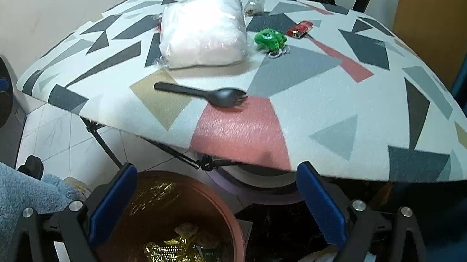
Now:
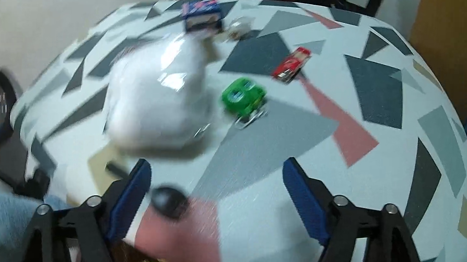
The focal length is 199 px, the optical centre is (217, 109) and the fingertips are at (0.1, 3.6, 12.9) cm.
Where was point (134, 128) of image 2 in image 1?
[193, 47]
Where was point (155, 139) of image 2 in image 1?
[210, 57]
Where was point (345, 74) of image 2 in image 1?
[341, 39]
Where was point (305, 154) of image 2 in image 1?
[323, 73]
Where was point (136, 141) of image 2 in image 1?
[193, 59]
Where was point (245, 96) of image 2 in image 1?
[273, 37]
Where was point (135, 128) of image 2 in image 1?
[194, 47]
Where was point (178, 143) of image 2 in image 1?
[231, 59]
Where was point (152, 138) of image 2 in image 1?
[208, 56]
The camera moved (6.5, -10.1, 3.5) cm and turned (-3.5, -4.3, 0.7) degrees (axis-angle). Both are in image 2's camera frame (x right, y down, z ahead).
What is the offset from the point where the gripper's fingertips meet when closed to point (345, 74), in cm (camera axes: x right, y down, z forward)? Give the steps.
Match in image 1: (341, 39)
Lens distortion: too large to triangulate
Depth by eye ≈ 23.3 cm
Right of the camera ≈ 17.9 cm
Down from the camera ≈ -4.9 cm
Offset = (right, down, depth) - fingertips = (17.9, -4.9, 23.3) - (0.1, 3.6, 12.9) = (17.8, -8.5, 10.4) cm
Would closing now pinch that exact spot? no
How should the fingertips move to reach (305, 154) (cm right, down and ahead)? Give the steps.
Match in image 1: (323, 73)
Lens distortion: too large to triangulate
Depth by eye ≈ 16.8 cm
Right of the camera ≈ 8.1 cm
Down from the camera ≈ 4.2 cm
Offset = (right, down, depth) - fingertips = (8.1, 4.2, 16.8) - (0.1, 3.6, 12.9) = (8.0, 0.6, 3.9) cm
Would closing now pinch that exact spot? no
